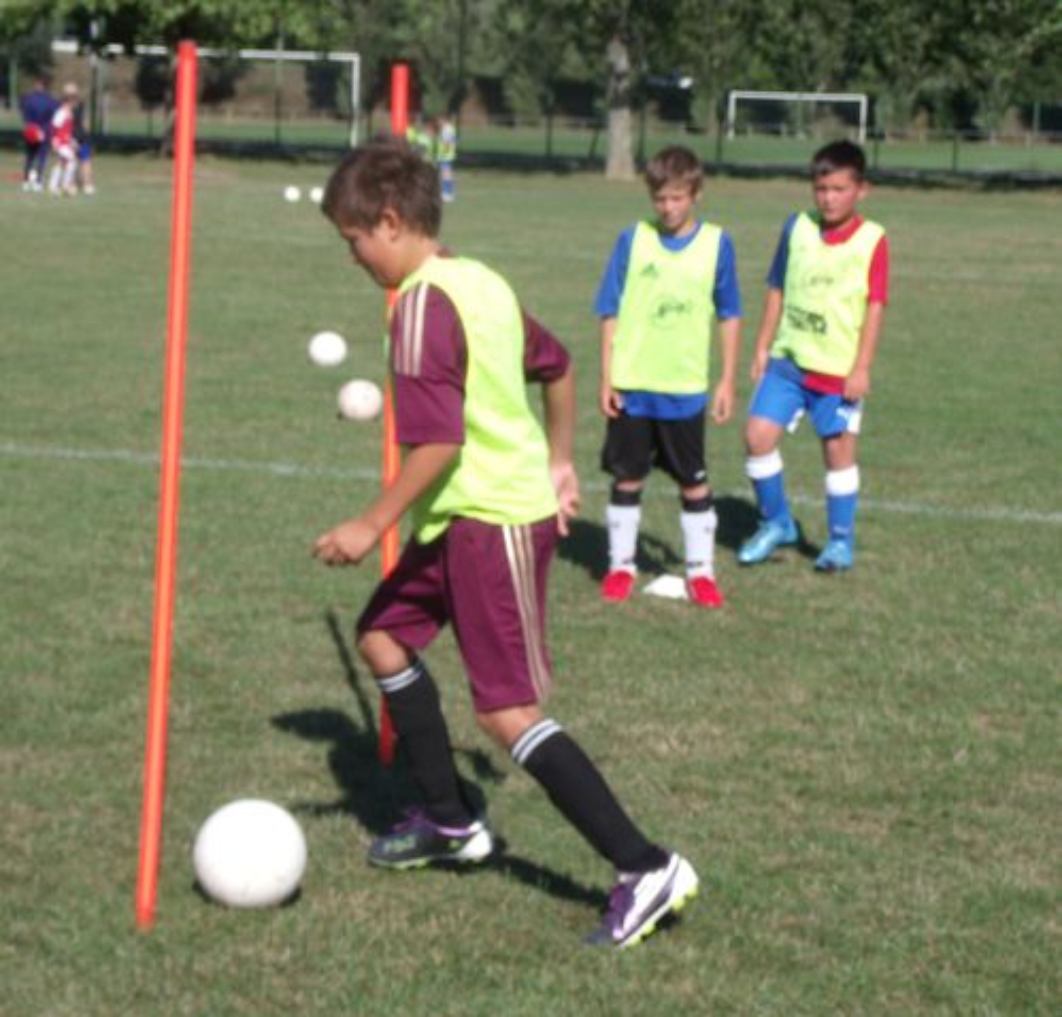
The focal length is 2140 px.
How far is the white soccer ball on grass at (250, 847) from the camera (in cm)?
510.2
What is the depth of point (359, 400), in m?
13.070
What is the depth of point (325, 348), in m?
15.633
